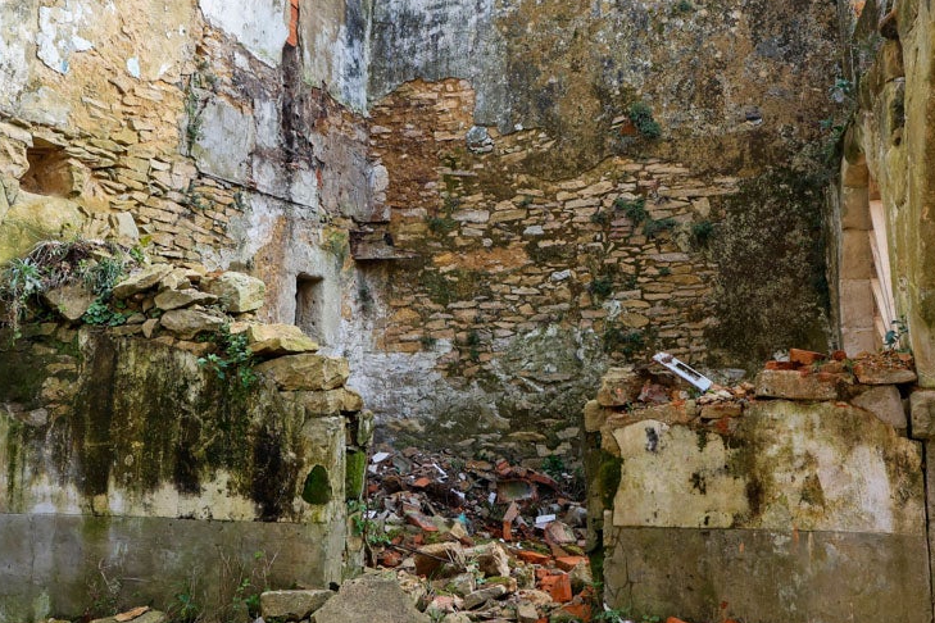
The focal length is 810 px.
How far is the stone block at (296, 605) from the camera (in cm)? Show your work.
Endpoints: (259, 597), (333, 593)
Real size: about 36.6 cm
Size in the image = sqrt((333 - 259)^2 + (597 - 593)^2) = 74 px
Depth = focal length * real size / size in the image = 810 * 36.6 / 74 = 400.6 cm
